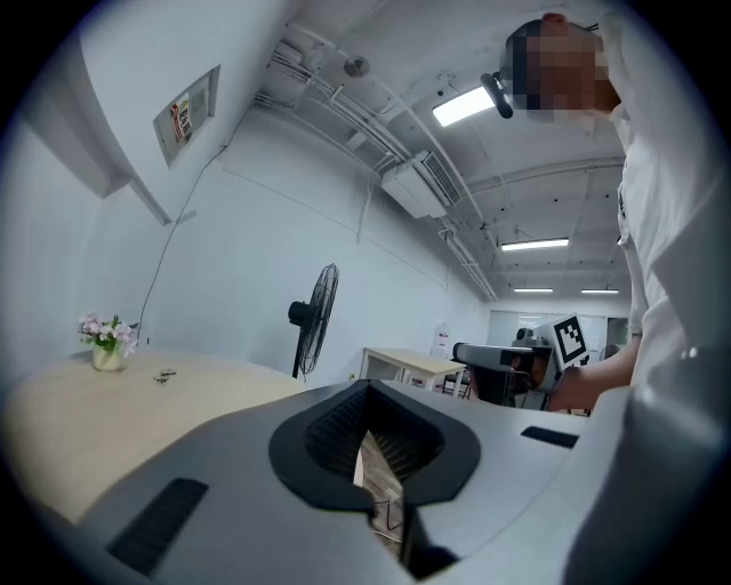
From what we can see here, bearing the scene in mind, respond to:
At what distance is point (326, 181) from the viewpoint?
1.840 m

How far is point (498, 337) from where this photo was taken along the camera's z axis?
17.753ft

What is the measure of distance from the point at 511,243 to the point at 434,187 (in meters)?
1.983

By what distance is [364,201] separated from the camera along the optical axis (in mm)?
2235

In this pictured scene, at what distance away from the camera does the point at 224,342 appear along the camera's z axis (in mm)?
1243

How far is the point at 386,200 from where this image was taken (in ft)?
8.226

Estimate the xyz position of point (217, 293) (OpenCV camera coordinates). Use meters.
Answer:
(-1.280, 0.001, 1.215)

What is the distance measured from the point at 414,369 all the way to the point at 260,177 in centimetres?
248.7

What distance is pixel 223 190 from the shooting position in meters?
1.166

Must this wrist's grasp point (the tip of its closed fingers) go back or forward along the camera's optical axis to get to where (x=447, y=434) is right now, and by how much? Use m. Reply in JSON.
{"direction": "back", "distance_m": 0.052}

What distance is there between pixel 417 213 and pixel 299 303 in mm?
2324

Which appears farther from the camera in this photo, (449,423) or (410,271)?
(410,271)

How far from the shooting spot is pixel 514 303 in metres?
5.305

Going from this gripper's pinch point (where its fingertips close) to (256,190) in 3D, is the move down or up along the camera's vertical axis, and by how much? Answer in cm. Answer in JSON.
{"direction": "up", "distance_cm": 105.3}

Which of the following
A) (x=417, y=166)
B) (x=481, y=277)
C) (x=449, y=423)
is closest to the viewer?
(x=449, y=423)

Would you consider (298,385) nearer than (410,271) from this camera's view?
Yes

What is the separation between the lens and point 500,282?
5758mm

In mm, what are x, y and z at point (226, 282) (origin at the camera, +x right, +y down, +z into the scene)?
(-1220, -89, 1266)

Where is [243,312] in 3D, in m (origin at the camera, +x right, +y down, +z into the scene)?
(-1.112, 0.177, 1.369)

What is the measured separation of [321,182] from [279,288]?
1327mm

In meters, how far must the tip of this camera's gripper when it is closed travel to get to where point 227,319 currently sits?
1.700

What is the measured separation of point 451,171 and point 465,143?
509 mm

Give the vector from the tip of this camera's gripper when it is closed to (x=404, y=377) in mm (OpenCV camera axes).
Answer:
(656, 1423, 2686)

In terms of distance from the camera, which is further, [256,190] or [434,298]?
[434,298]

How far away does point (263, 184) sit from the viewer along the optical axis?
4.594ft

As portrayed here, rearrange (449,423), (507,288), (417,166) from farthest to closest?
1. (507,288)
2. (417,166)
3. (449,423)

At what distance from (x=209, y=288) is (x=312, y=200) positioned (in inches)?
53.79
